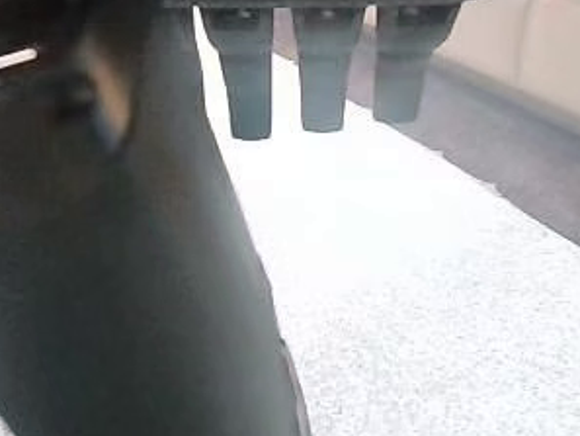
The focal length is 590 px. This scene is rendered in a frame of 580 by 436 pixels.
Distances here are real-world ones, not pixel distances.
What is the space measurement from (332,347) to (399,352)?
6.4 centimetres

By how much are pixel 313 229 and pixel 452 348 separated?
0.235 m

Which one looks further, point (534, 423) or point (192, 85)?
point (534, 423)

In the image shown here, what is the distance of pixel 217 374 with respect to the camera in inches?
2.98

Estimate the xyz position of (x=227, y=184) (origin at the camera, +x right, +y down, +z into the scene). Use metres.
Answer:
(-0.008, -0.004, 0.075)

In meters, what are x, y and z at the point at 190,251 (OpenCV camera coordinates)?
(-0.012, 0.004, 0.068)

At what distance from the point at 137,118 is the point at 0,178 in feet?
0.046

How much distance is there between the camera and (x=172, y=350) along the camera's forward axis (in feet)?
0.230

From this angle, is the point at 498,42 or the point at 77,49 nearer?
the point at 77,49

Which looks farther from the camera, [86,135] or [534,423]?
[534,423]

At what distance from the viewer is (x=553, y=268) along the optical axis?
635 mm

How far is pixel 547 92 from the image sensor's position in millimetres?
780

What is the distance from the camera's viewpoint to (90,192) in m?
0.058

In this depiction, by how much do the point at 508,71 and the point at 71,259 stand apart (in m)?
0.872

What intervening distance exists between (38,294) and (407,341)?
551 millimetres

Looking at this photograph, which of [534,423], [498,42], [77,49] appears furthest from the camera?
[498,42]

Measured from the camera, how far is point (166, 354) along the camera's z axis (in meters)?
0.070

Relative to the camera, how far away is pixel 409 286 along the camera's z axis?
2.097ft

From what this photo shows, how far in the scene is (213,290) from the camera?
7.2cm

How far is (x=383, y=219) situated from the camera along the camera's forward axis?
736mm

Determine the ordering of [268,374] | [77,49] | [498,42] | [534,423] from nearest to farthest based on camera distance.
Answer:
[77,49] → [268,374] → [534,423] → [498,42]

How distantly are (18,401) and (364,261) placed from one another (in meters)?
0.625

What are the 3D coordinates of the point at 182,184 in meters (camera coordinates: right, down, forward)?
(-0.012, -0.004, 0.066)
